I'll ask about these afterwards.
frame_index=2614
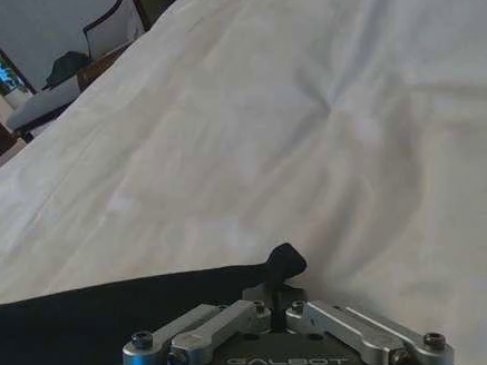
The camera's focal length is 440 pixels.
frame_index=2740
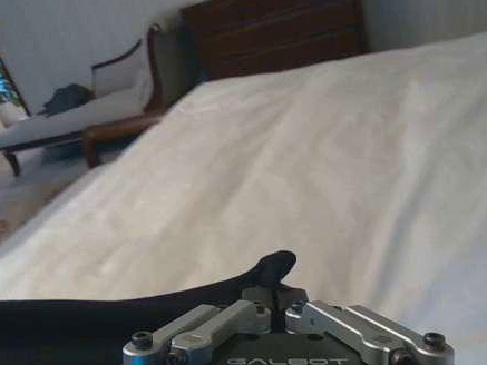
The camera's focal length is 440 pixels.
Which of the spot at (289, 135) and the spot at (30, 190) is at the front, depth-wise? Closer: the spot at (289, 135)
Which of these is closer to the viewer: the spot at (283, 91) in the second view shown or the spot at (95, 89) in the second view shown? The spot at (283, 91) in the second view shown, it seems.
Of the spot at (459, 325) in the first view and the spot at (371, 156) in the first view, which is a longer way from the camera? The spot at (371, 156) in the first view is farther.
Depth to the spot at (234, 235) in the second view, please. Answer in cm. 64.0 cm, roughly.
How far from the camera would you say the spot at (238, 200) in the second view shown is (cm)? Close to 73.9 cm.
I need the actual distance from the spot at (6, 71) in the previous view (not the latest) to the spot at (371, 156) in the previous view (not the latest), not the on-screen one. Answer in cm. About 559.0 cm apart.
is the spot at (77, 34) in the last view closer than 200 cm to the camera no
